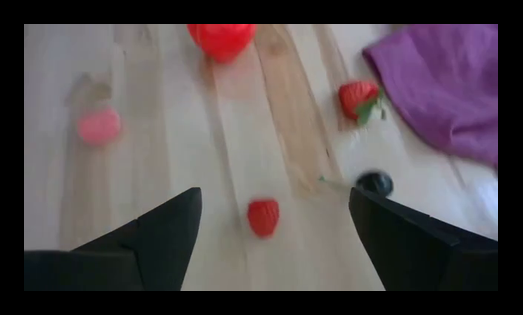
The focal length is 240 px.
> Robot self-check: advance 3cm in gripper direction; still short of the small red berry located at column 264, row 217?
yep
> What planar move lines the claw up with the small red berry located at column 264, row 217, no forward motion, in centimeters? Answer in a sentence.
Aiming the tool tip at the small red berry located at column 264, row 217 without moving forward requires 0.8cm left and 4.2cm down.
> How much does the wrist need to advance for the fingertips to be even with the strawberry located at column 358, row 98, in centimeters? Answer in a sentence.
Only counting the approach direction, the strawberry located at column 358, row 98 is forward of the fingertip plane by 10.7cm.
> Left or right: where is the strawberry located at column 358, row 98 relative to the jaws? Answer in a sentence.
From the hand's current position, the strawberry located at column 358, row 98 is to the right.
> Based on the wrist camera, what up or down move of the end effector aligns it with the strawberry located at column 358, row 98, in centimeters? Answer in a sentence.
In the end effector frame, the vertical misalignment between the approach axis and the strawberry located at column 358, row 98 is 3.0cm up.
